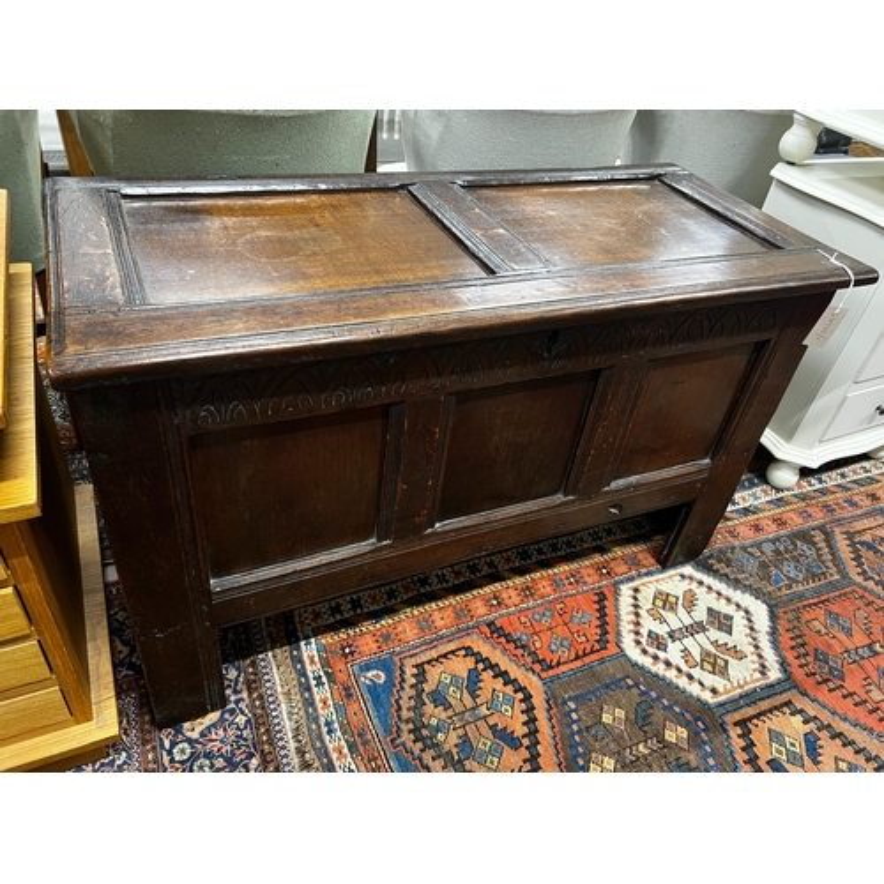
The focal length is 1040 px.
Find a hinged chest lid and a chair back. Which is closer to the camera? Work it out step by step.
Hinged chest lid: pixel (393, 259), depth: about 146.2 cm
Chair back: pixel (223, 142), depth: about 175.9 cm
Depths: 146.2 < 175.9
Answer: hinged chest lid
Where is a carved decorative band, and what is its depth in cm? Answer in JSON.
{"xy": [458, 366], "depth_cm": 141.4}
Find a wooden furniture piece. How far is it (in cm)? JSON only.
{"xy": [407, 379], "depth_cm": 139.0}
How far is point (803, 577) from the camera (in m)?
1.995
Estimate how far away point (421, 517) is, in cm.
157.9
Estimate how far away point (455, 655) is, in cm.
175.7
